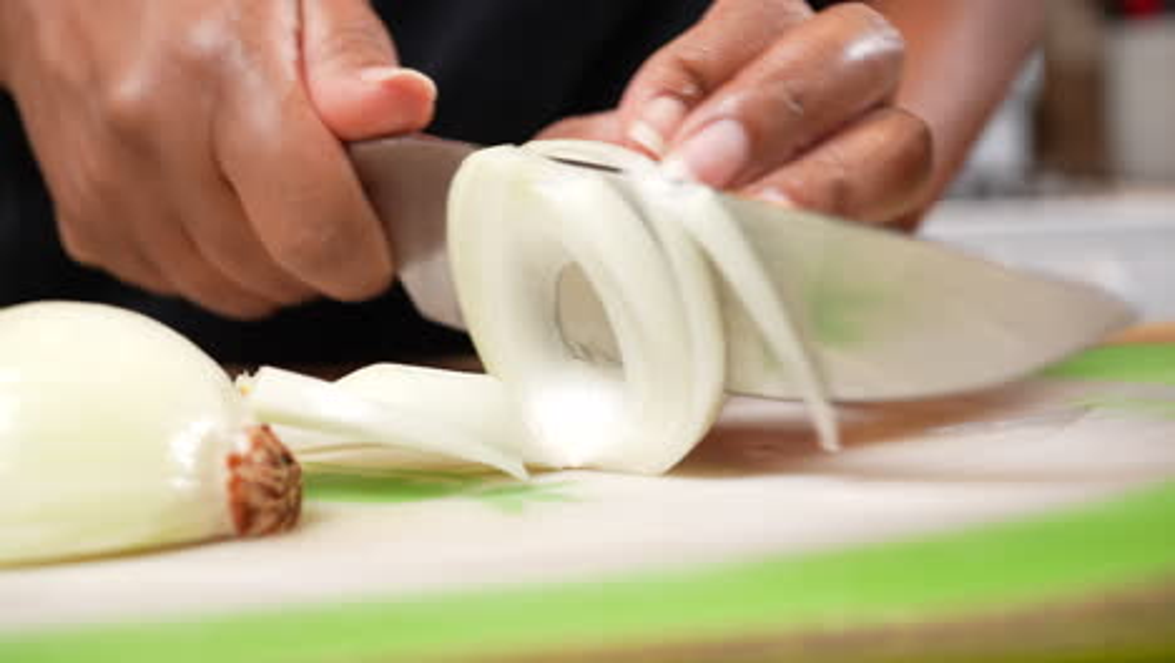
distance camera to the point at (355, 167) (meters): 0.58
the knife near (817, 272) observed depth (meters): 0.48
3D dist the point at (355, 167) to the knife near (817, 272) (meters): 0.15
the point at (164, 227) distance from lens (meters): 0.65
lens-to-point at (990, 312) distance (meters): 0.50
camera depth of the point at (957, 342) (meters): 0.50
